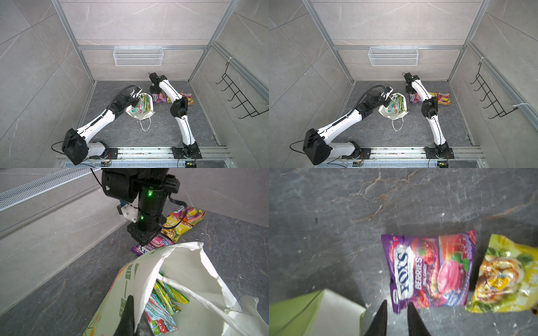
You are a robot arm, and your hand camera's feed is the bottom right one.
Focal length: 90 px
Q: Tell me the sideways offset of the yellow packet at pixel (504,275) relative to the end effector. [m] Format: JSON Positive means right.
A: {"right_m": 0.16}
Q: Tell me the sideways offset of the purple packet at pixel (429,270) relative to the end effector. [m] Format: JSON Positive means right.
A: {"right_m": 0.05}
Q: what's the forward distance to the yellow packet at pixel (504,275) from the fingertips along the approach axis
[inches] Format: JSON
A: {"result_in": 2}
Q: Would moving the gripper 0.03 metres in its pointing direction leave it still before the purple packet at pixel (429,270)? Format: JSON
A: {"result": true}
